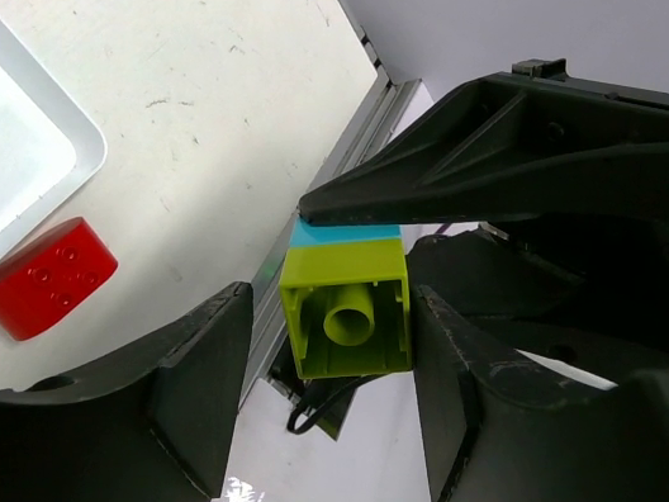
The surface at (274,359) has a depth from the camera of 41.0 cm.
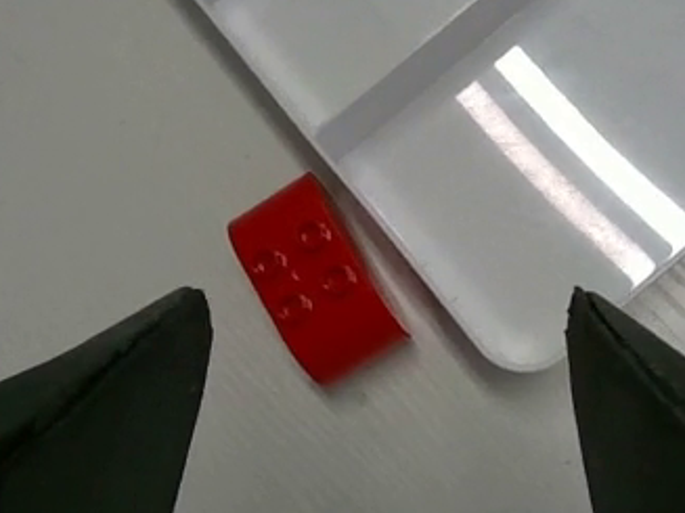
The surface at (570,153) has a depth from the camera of 27.1 cm.
